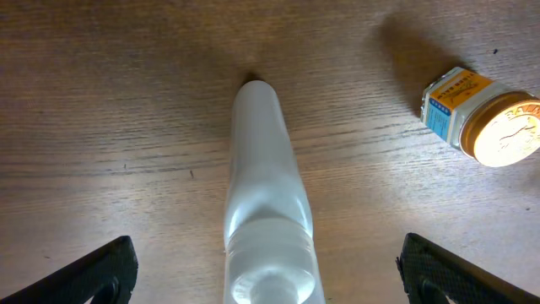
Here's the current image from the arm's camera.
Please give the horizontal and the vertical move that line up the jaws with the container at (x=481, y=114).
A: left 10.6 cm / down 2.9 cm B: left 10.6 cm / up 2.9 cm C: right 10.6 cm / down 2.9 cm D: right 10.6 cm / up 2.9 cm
D: right 10.6 cm / up 2.9 cm
